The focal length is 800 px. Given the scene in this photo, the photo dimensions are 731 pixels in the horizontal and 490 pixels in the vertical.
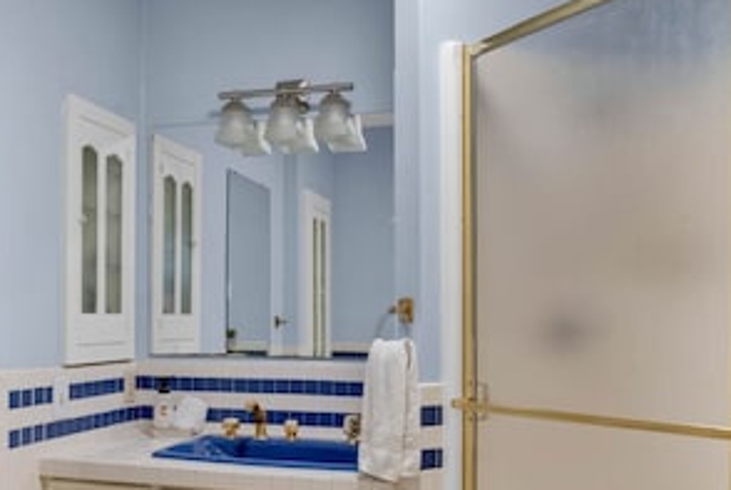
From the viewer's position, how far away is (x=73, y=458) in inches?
96.2

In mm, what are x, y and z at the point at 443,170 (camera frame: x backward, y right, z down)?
(-2232, 211, -197)

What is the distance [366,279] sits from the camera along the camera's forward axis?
2.79 m

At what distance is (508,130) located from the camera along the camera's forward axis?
6.91ft

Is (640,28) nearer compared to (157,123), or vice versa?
(640,28)

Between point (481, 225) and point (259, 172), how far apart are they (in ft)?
3.77

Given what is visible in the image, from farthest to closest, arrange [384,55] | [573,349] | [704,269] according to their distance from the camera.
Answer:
[384,55] → [573,349] → [704,269]

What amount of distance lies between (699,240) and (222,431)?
184cm

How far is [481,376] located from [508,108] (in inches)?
27.7

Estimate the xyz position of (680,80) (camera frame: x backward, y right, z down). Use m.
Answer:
(-1.68, 0.63, -0.32)

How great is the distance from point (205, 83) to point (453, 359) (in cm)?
156

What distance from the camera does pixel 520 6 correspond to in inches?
95.2

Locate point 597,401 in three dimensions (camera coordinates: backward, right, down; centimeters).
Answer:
(-180, 52, 36)

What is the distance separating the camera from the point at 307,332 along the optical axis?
9.42ft

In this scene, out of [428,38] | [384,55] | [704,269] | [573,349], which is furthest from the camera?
[384,55]

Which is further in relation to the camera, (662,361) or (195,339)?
(195,339)

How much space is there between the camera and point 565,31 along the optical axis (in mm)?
1969

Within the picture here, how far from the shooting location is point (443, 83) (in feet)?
7.42

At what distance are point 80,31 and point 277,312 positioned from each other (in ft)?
3.88

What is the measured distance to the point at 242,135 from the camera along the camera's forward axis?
2998 mm

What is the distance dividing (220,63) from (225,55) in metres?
0.03

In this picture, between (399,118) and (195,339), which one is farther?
(195,339)

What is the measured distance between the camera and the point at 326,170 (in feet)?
9.64
